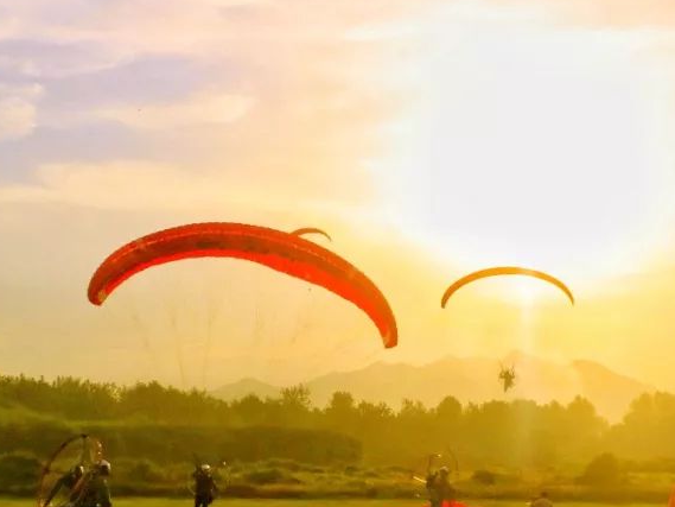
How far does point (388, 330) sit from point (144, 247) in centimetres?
536

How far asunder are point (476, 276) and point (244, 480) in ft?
124

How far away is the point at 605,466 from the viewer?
215 feet

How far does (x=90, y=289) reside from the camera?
77.3 ft

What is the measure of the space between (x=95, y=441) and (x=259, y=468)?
171 feet

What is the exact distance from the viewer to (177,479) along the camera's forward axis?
61251 mm

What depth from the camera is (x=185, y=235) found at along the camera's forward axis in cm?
2311

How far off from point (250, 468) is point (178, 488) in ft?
65.4

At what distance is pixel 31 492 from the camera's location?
55.8 m

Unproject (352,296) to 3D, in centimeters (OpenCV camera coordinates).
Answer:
(32, 90, 2442)

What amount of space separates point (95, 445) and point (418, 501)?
30514 mm

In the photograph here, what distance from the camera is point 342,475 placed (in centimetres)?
7363

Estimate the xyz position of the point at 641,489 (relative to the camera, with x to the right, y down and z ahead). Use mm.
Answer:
(15843, 12323, 60743)

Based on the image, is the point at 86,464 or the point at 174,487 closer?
the point at 86,464

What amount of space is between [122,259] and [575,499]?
126ft

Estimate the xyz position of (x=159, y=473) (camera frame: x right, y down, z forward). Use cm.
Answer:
(-954, 1177, 6247)

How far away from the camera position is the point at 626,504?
54.5 meters

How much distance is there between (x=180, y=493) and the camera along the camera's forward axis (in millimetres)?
55474

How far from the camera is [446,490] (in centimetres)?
3521
